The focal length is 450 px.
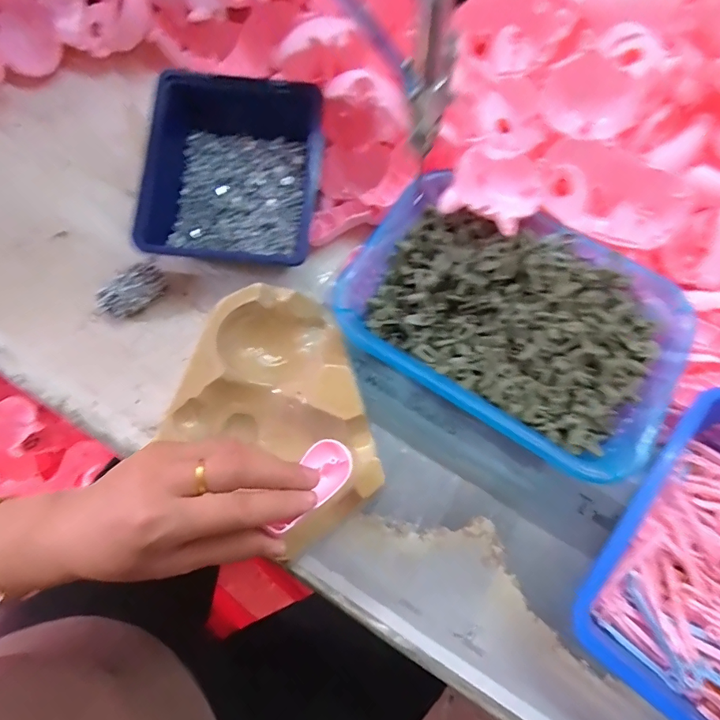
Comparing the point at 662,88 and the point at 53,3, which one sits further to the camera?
the point at 53,3

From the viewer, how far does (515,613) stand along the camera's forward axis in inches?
13.34

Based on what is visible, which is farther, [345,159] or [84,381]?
[345,159]

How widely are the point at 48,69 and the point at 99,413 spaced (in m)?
0.378

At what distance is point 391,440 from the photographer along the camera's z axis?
376 millimetres

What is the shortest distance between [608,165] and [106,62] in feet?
1.679

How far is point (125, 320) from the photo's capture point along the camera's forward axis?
0.400 m

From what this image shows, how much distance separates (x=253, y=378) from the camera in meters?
0.349

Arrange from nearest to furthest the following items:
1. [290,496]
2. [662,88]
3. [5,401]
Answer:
[290,496], [662,88], [5,401]

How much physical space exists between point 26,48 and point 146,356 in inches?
13.93

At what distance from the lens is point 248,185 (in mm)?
422

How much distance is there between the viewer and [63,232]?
0.427 meters

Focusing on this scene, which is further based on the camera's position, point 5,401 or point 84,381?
point 5,401

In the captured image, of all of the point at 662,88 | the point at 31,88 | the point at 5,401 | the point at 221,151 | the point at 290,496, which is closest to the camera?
the point at 290,496

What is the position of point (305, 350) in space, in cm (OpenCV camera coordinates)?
(-4.4, -0.7, 36.3)

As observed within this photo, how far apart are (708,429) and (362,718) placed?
42.7 centimetres

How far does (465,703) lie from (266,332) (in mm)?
913

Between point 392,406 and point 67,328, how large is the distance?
0.295 m

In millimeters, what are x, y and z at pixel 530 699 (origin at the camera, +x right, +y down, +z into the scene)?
(122, 241, 322)

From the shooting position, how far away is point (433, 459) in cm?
37.1

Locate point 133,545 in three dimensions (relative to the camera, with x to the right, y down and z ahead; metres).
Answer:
(-0.113, 0.093, 0.225)

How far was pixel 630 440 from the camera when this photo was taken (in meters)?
0.340

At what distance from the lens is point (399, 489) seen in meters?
0.364
